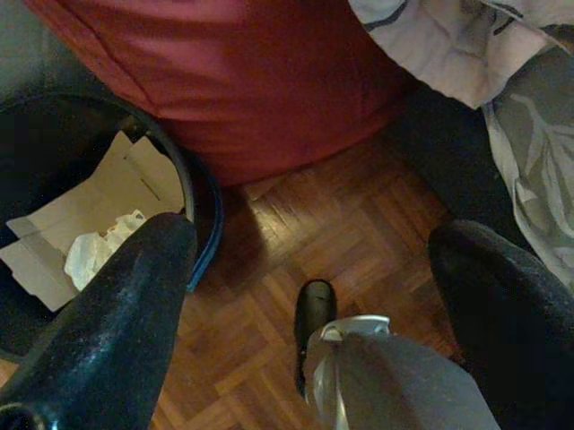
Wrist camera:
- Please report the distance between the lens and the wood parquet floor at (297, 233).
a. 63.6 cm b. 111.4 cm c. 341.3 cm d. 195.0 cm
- a
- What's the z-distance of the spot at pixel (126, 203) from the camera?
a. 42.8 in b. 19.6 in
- b
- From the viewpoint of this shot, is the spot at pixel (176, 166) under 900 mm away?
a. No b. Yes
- b
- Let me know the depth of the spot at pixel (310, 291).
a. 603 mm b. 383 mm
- a
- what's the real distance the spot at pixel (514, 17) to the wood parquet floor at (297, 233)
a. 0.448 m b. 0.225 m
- a
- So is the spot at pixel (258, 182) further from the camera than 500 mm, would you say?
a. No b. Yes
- b
